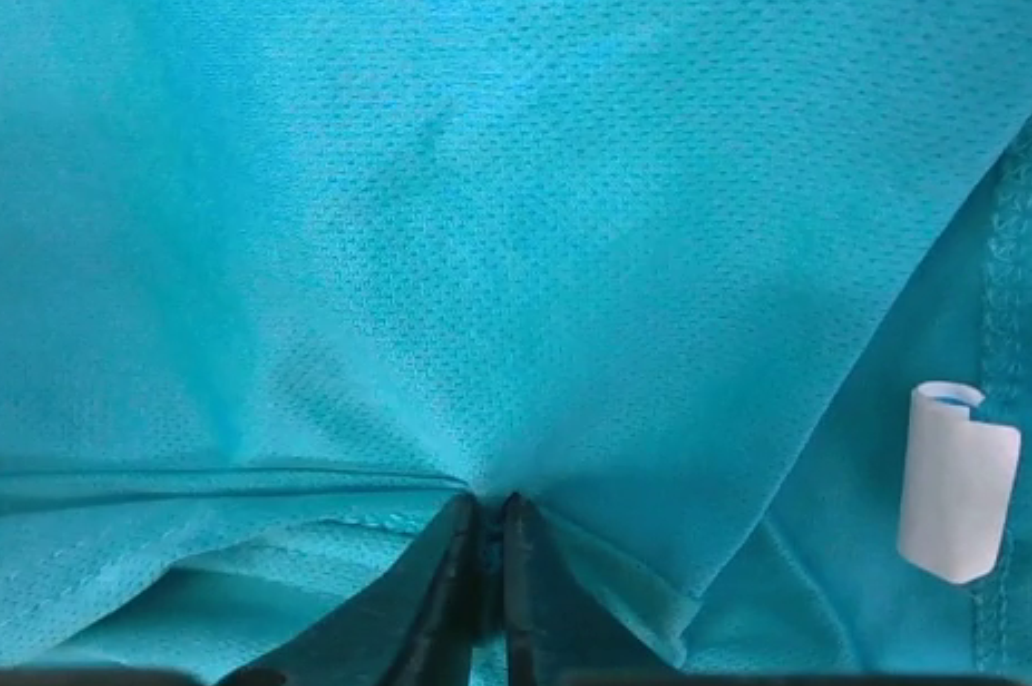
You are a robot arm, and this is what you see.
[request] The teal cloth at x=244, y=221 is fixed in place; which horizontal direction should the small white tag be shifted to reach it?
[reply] Left.
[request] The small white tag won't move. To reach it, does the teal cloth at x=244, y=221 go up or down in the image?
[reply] Down.
